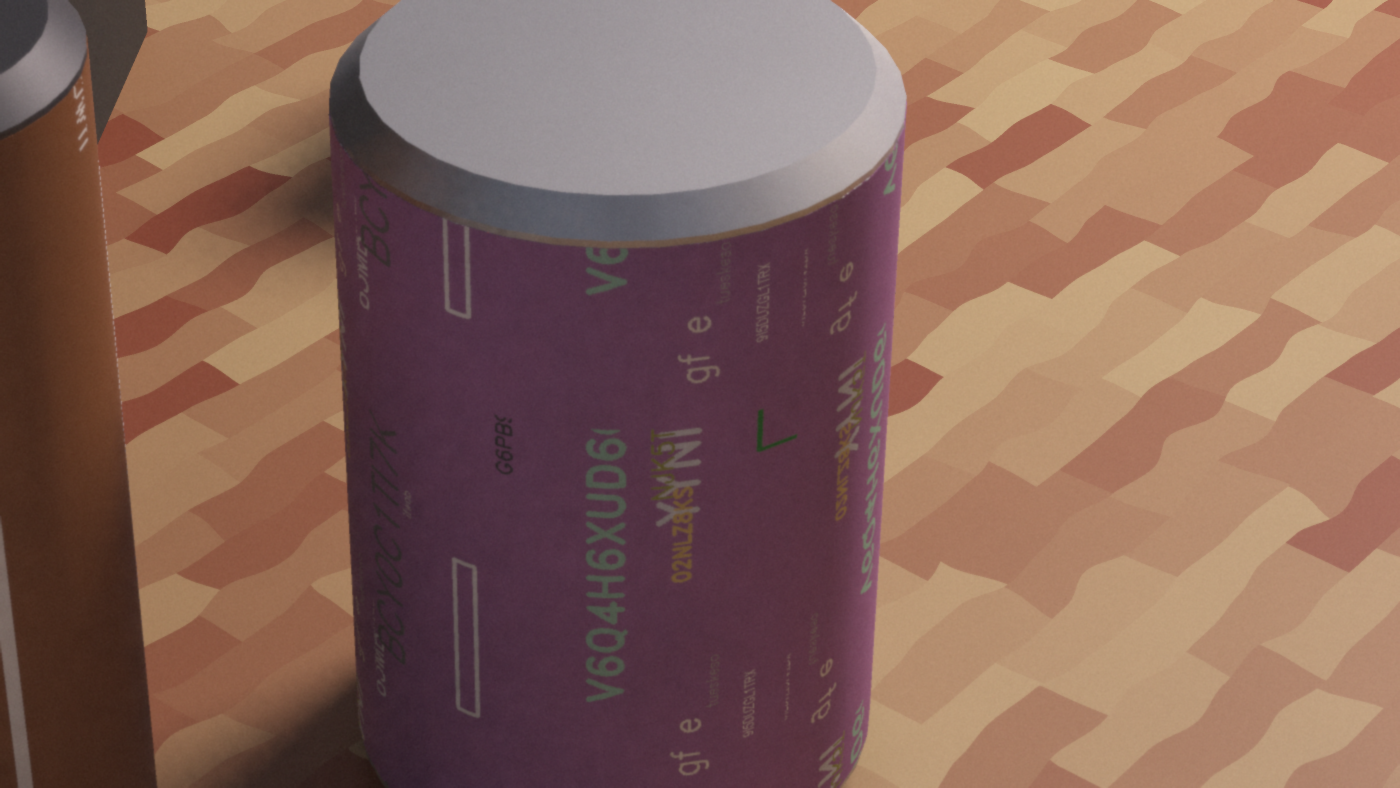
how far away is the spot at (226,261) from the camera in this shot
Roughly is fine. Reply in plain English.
Somewhere near 598 mm.
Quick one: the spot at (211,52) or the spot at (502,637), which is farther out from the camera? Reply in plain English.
I think the spot at (211,52).
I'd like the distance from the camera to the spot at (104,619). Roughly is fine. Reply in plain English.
That's 423 mm.
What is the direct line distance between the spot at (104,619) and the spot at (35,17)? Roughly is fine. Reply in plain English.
~79 mm
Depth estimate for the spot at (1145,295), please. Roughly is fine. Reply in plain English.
I'd estimate 595 mm.
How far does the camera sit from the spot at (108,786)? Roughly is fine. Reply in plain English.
436 mm from the camera.
